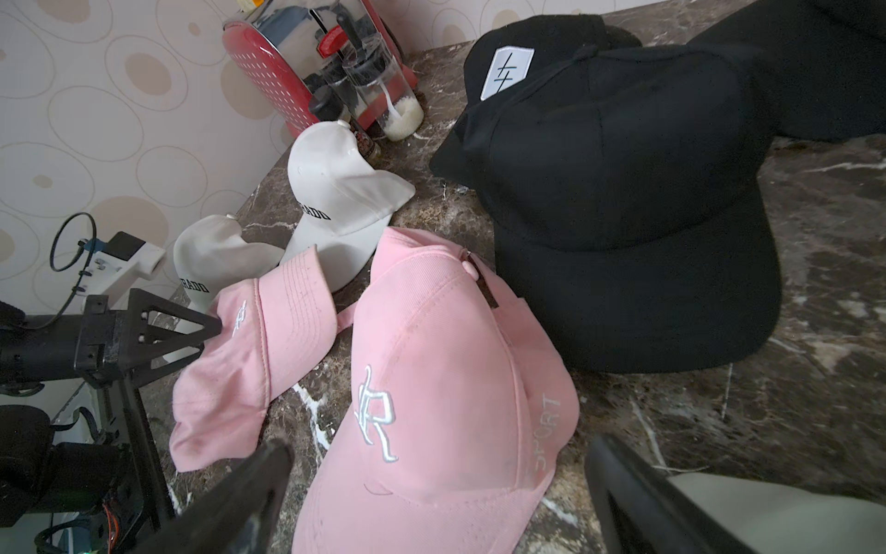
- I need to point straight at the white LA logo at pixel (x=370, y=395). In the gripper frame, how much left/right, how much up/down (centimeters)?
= left 4.1 and down 4.7
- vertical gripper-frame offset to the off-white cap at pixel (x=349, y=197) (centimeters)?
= up 1.0
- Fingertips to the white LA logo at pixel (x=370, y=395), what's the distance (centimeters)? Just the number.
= 9.1
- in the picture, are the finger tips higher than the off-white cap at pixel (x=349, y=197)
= Nope.
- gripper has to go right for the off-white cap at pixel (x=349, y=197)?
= Nope.
